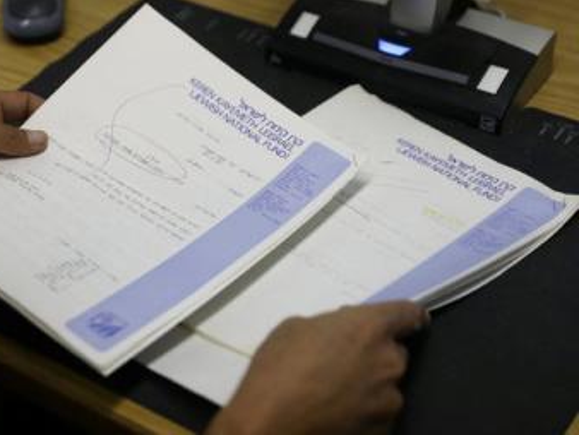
[INFO] the surface at <415, 163> ↔ the black electronic device at <33, 9> distance (m): 0.39
[INFO] the bound document at <134, 194> depth (from camera) (m): 1.27
[INFO] the black scanner base at <406, 60> observed depth (m): 1.41
[INFO] 3D dist the bound document at <134, 194> to the black scanner base at <406, 60> (m): 0.29
[INFO] the black electronic device at <33, 9> vs the surface at <312, 141> nearer: surface at <312, 141>
